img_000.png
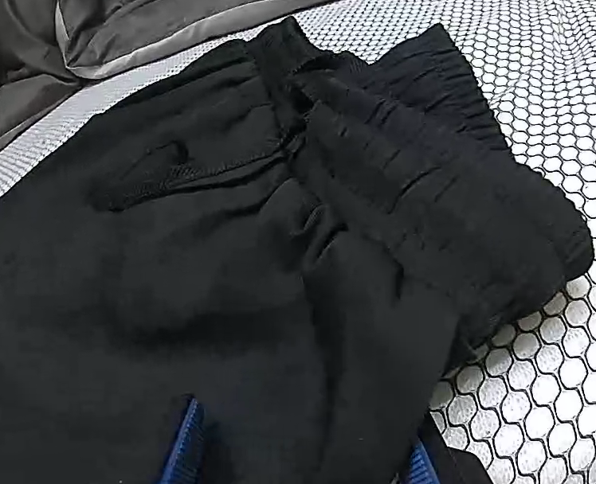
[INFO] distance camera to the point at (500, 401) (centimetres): 11.7
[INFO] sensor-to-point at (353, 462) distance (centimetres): 10.5
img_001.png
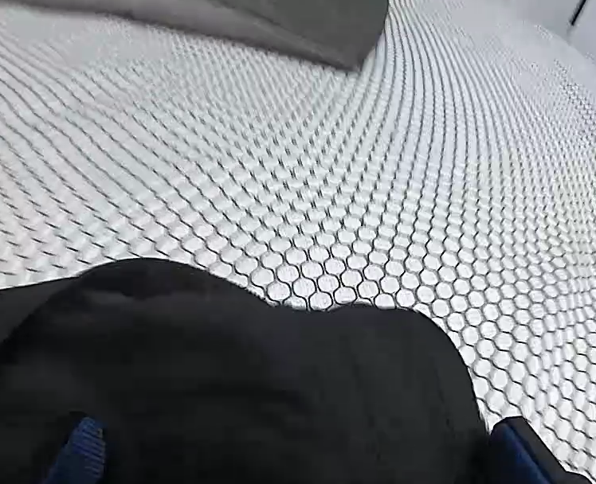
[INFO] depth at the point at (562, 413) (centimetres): 15.6
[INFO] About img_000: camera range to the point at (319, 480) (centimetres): 10.5
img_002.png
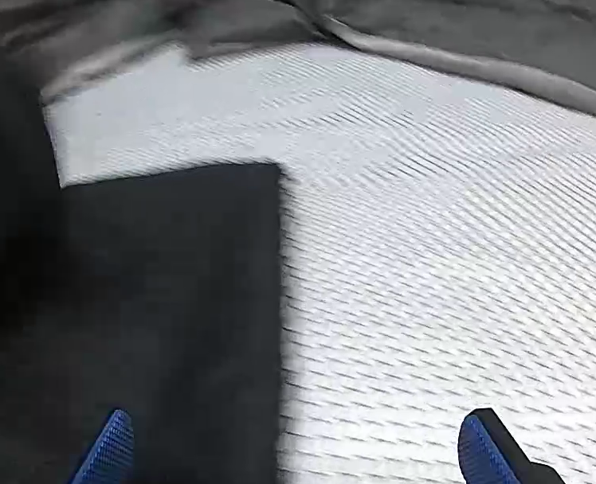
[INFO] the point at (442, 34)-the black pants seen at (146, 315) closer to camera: black pants seen at (146, 315)
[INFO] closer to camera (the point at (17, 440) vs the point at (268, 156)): point at (17, 440)
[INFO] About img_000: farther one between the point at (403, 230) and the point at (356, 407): point at (403, 230)
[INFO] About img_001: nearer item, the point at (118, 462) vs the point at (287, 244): point at (118, 462)
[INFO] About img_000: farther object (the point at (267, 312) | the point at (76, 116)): point at (76, 116)
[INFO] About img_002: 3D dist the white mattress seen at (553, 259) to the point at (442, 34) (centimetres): 30.5
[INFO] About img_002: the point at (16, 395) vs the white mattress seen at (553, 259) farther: white mattress seen at (553, 259)
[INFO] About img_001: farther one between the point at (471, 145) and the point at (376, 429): point at (471, 145)
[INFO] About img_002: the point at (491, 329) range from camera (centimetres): 19.2
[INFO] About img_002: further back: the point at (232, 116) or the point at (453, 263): point at (232, 116)
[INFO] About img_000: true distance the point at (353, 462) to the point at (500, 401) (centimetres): 4.3
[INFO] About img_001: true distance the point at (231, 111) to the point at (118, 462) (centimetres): 18.7
